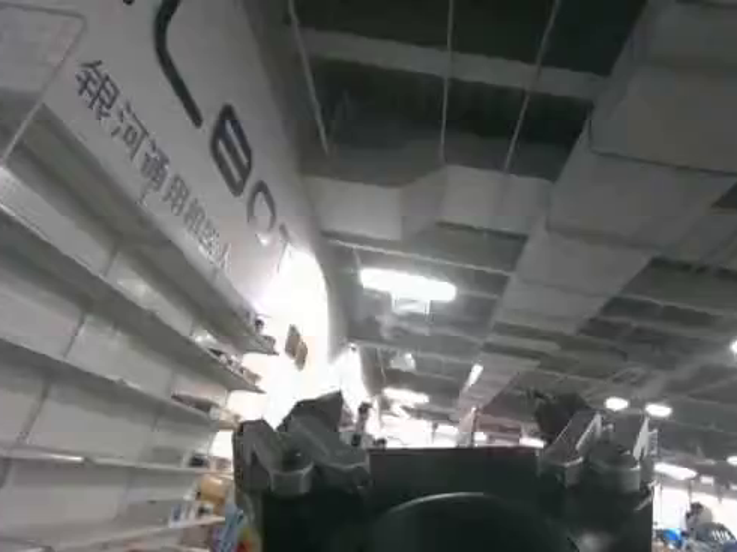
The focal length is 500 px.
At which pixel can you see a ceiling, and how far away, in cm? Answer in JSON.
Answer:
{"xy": [653, 152], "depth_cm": 265.2}

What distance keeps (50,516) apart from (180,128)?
185.8cm

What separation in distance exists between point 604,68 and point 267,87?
87.10 inches

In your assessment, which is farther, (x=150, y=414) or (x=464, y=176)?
(x=464, y=176)

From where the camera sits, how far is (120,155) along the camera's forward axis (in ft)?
7.411

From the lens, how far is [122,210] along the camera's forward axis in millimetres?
1970

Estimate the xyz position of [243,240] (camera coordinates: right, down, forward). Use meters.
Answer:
(-0.860, -0.244, 3.583)

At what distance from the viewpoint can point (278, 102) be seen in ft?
12.265

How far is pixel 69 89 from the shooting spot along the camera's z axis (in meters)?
1.938

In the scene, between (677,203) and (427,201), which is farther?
(427,201)

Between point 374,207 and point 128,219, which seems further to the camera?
point 374,207

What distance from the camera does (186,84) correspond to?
2633mm

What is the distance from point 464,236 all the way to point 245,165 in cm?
236.8

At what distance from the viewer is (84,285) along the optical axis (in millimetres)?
1943

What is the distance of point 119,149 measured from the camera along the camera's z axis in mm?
2243

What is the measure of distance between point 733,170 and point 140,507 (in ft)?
12.390

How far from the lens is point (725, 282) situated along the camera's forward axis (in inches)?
162.64

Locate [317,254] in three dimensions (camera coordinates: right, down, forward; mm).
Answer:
(-523, -226, 5338)
